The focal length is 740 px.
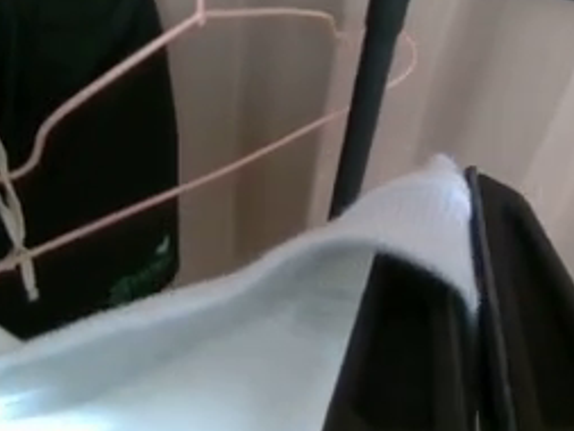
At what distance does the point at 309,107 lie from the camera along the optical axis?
81.3 cm

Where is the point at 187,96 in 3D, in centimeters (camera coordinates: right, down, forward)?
(-10.7, -13.3, 85.8)

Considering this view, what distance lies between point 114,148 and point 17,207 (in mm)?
95

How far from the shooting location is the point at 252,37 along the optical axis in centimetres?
78.3

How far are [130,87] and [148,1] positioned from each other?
0.07m

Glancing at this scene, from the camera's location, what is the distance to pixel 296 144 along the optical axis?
85.6cm

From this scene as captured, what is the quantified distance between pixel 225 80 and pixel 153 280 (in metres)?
0.24

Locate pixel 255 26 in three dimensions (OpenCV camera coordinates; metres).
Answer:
(-0.029, -0.193, 0.774)

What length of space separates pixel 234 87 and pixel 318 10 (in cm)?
15.3

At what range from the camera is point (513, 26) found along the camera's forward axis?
710 millimetres

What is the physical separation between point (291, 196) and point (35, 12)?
16.45 inches

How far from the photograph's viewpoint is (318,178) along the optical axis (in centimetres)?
87.7

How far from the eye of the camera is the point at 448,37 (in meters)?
0.74

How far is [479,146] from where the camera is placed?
2.711 ft

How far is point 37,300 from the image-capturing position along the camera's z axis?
0.75 metres

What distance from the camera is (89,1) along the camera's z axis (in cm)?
59.3

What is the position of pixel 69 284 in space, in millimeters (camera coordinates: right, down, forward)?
(-210, 69, 770)
